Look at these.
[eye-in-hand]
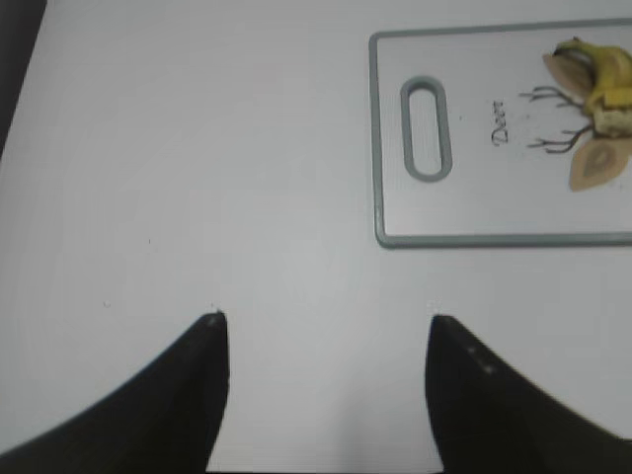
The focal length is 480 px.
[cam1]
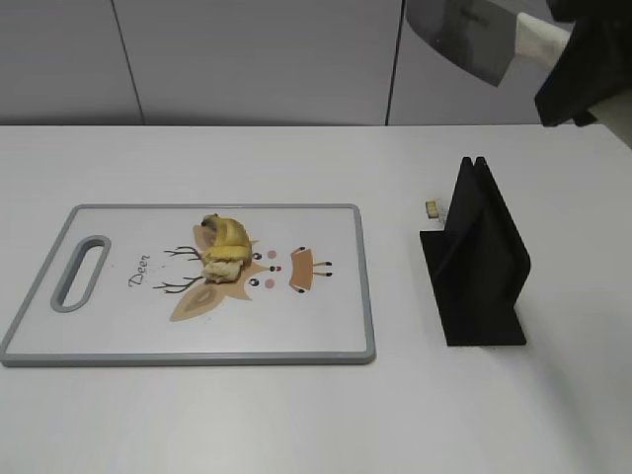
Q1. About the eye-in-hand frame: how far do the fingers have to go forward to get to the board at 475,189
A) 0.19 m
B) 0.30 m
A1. B

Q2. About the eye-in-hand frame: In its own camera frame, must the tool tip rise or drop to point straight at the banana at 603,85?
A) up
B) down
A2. A

